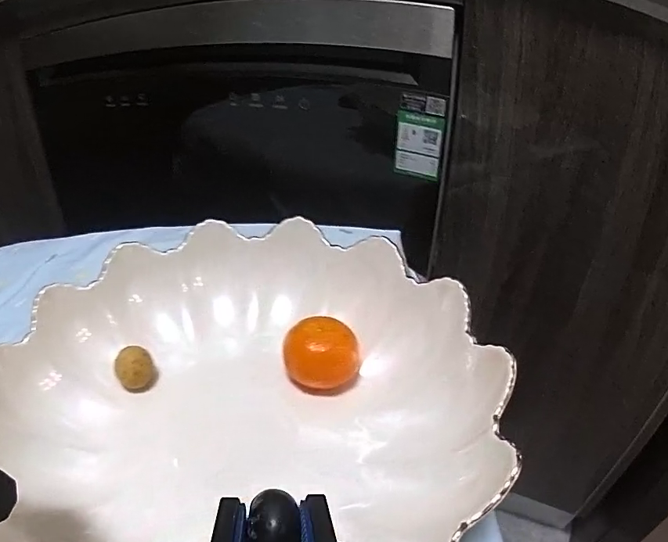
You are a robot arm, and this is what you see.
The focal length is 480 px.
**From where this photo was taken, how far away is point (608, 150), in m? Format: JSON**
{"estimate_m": 0.382}

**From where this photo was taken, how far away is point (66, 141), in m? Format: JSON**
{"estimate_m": 0.626}

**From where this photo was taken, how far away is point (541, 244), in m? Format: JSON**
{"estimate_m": 0.459}

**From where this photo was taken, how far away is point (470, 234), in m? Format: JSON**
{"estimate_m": 0.486}

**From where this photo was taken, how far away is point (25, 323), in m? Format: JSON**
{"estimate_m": 0.343}

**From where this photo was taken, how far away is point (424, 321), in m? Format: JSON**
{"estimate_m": 0.283}

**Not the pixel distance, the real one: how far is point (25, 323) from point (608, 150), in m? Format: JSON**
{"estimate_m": 0.530}

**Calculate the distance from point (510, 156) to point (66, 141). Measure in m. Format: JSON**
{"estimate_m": 0.592}

